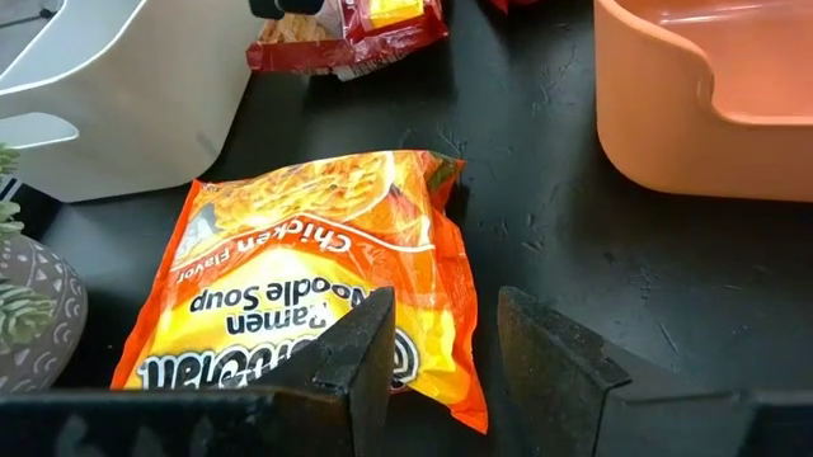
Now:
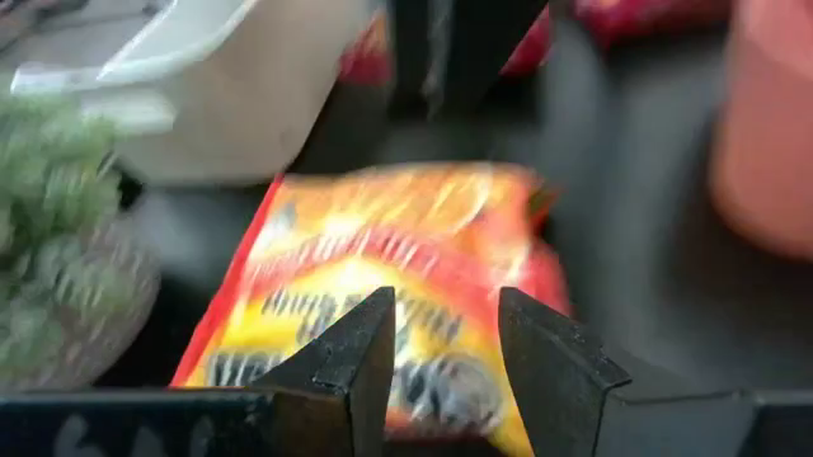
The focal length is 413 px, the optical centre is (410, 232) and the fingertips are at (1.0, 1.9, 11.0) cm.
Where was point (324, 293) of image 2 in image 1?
[249, 287]
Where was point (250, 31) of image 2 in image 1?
[144, 34]
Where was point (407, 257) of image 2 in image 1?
[323, 243]
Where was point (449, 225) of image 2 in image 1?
[360, 208]
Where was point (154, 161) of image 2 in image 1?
[62, 182]
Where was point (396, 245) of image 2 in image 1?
[313, 233]
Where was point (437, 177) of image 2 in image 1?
[348, 162]
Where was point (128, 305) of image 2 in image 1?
[56, 325]
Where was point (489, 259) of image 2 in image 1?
[399, 235]
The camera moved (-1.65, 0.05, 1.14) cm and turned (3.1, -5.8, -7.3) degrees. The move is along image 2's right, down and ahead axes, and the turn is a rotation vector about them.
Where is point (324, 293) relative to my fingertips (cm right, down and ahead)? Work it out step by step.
Same point in image 1: (249, 287)
Lens distortion: small
Corrected for the turn = (249, 287) rotated by (-3.1, 5.8, 7.3) degrees = (288, 290)
Shift in x = 288 - 324 = -36 px
Pixels from centre = 288 - 410 = -122 px
Depth = (focal length * move right - pixels from centre * move ahead) / shift = (413 * (-1.65) - (-122) * 1.14) / (-36) = (-681.45 - (-139.08)) / (-36) = -542.37 / (-36) = 15.1 cm
Right of the camera = (x - centre x) * depth / focal length = (324 - 410) * 15.1 / 413 = -3.1 cm
Down from the camera = (y - centre y) * depth / focal length = (293 - 232) * 15.1 / 413 = 2.2 cm
Offset = (right, down, depth) - fingertips = (-3.1, 2.2, 15.1) - (1.0, 1.9, 11.0) = (-4.1, 0.3, 4.1) cm
Is that point where the fingertips would close? no
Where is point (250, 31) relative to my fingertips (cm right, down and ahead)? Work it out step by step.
Same point in image 1: (144, 34)
Lens distortion: small, but the shift is too small to rely on once the turn is undone
Depth by eye: about 19.7 cm
Right of the camera = (x - centre x) * depth / focal length = (250 - 410) * 19.7 / 413 = -7.6 cm
Down from the camera = (y - centre y) * depth / focal length = (31 - 232) * 19.7 / 413 = -9.6 cm
Offset = (right, down, depth) - fingertips = (-7.6, -9.6, 19.7) - (1.0, 1.9, 11.0) = (-8.6, -11.5, 8.7) cm
Is that point where the fingertips would close? no
